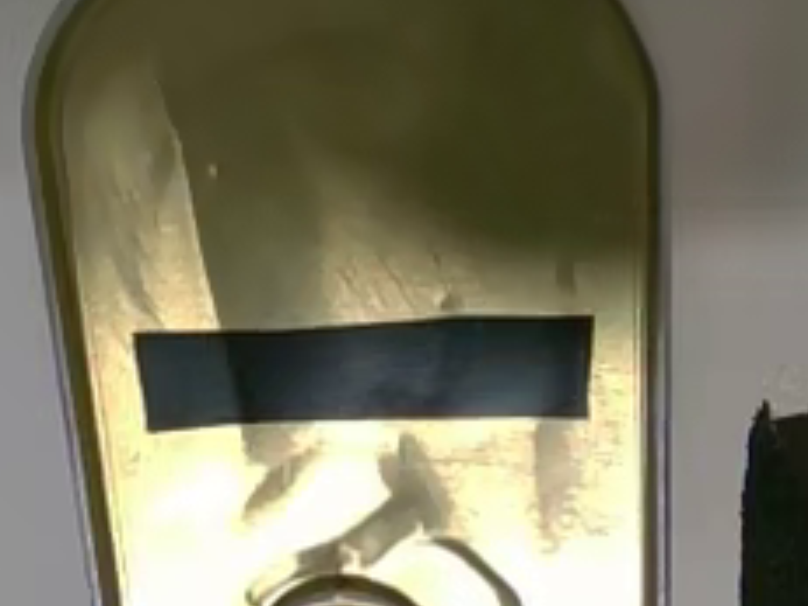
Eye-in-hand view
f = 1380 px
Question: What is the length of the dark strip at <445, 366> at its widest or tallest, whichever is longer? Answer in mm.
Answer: 43

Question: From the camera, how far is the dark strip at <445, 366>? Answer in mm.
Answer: 130

